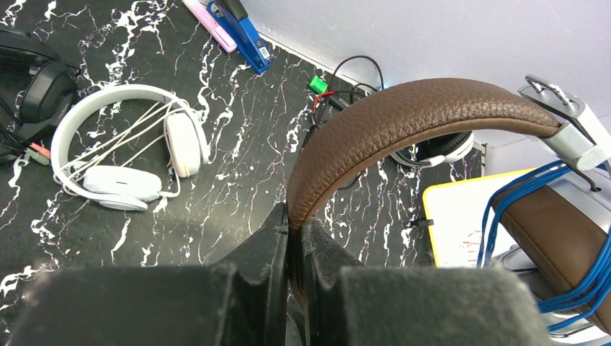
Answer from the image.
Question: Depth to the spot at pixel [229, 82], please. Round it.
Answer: 55 cm

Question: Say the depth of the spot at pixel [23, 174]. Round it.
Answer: 40 cm

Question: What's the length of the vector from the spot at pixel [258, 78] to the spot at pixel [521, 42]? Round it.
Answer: 47 cm

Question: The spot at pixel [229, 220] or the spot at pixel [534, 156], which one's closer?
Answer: the spot at pixel [229, 220]

